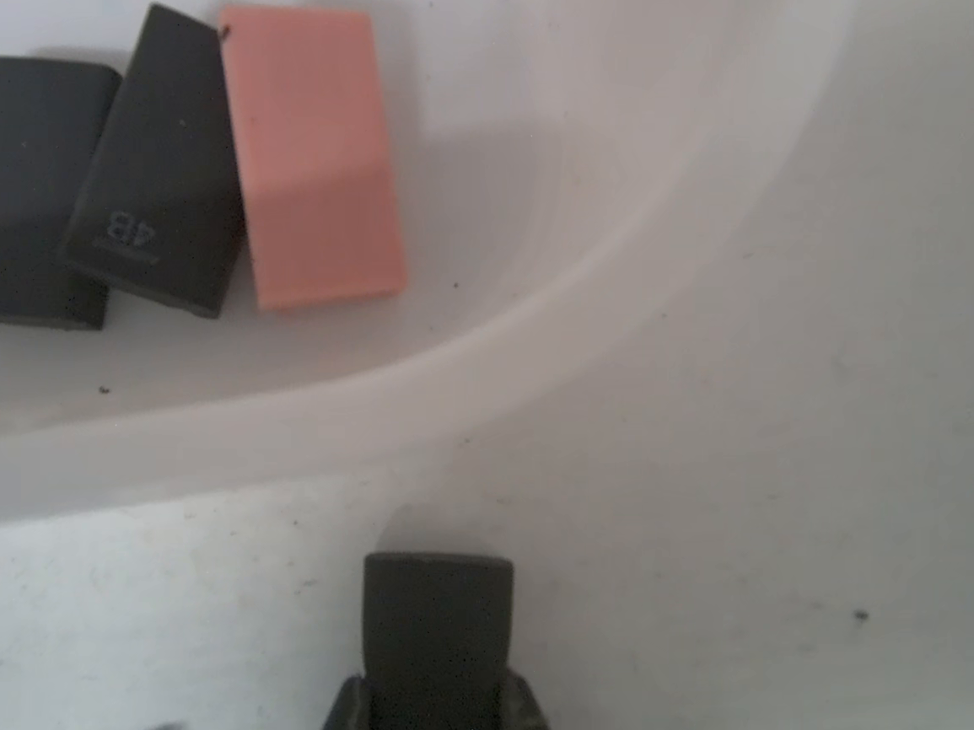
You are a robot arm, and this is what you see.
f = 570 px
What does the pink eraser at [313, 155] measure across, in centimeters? 2.5 centimeters
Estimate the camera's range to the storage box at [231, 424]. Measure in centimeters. 10.7 centimeters
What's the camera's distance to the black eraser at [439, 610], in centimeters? 8.9 centimeters
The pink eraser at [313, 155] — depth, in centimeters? 9.4 centimeters
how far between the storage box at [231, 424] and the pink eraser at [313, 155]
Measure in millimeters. 48 millimeters
